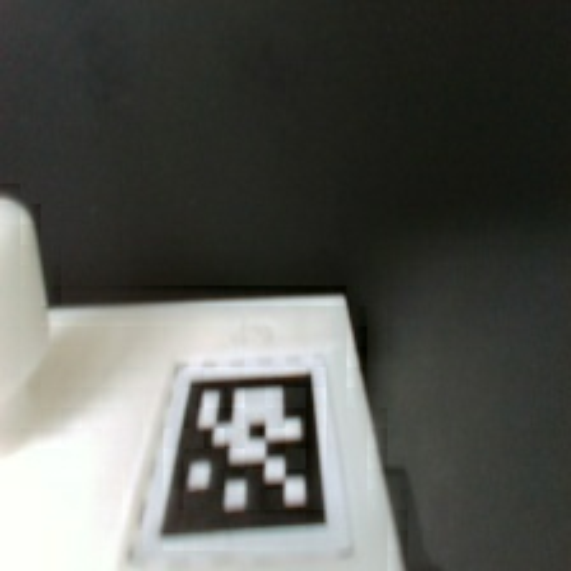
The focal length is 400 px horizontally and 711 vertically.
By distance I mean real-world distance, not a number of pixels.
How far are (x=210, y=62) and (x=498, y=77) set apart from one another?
56 mm

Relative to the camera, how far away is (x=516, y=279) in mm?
88

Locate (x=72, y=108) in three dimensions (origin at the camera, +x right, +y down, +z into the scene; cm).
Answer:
(-4.2, -1.9, 7.9)

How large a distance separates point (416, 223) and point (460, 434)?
0.032 meters

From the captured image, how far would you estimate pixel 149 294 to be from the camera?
3.43 inches

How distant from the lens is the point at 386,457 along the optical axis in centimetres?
9.7

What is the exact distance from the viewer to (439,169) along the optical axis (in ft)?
0.273

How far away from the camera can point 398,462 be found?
97 millimetres

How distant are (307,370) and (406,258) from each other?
29mm

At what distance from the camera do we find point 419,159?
0.083 m

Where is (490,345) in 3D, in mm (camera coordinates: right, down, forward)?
(46, 8, 92)

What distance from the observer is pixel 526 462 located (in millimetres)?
98

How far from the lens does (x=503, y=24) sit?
3.06 inches

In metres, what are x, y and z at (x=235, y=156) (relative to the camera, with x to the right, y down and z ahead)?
(-0.011, -0.014, 0.082)

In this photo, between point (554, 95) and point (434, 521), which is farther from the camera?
point (434, 521)

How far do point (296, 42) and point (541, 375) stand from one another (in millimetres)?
70

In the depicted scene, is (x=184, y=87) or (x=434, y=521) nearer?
(x=184, y=87)

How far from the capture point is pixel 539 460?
0.321 feet

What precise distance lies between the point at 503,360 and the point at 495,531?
0.089 feet

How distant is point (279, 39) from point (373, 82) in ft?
0.063
